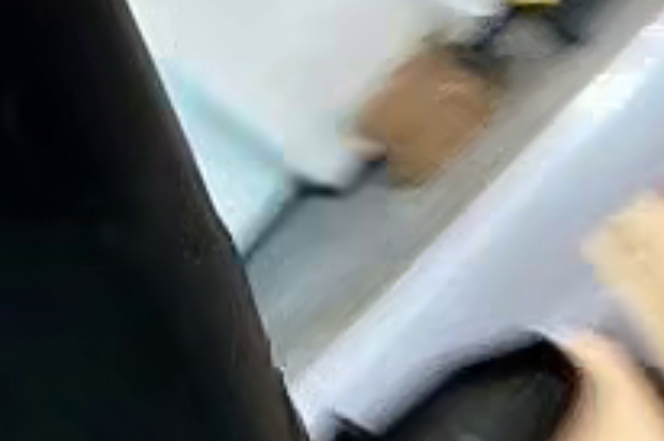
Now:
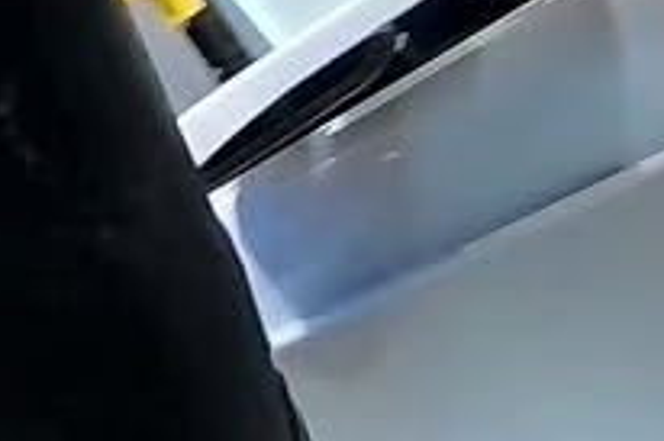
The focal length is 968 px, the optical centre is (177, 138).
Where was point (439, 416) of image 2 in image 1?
out of view
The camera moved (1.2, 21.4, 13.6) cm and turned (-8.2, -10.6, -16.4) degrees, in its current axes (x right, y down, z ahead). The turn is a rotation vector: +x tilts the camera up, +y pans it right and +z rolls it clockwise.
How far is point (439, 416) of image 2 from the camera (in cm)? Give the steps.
Match in image 1: out of view, so can't triangulate
Estimated depth ≈ 11.5 cm
